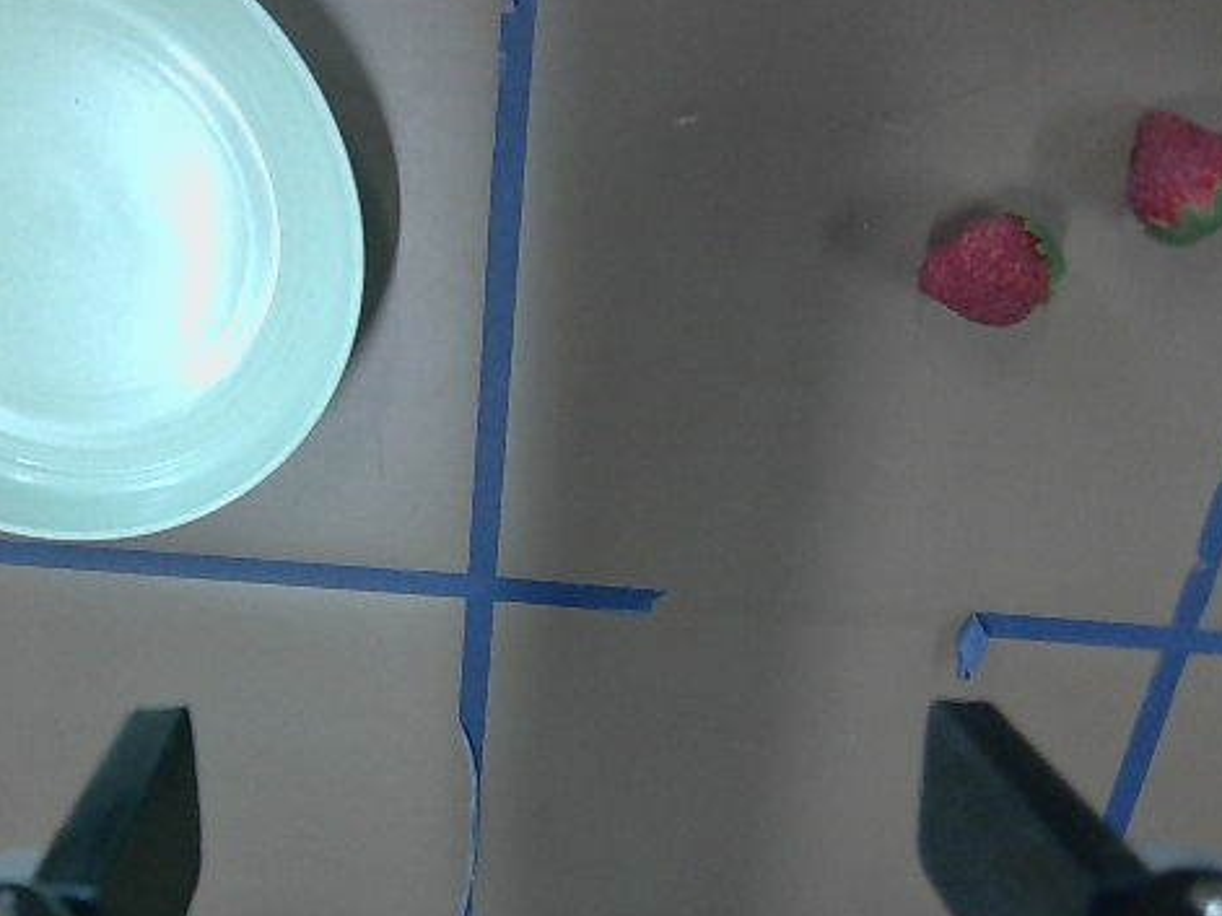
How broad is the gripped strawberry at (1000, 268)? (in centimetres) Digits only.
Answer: 3.1
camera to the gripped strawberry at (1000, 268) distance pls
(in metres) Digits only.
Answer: 0.335
